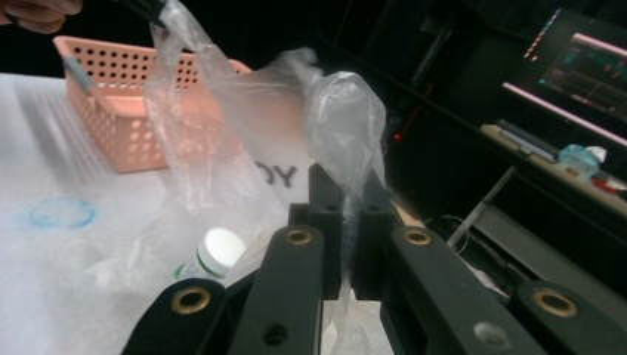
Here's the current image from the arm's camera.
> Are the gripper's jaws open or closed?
The jaws look closed, pinching what is between them.
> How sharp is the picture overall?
The picture is somewhat soft and grainy, with blur in places.
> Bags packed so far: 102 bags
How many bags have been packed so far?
So far, 102 bags have been packed.
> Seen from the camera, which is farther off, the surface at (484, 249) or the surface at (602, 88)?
surface at (484, 249)
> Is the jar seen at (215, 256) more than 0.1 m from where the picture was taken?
Yes
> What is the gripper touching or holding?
A clear plastic bag
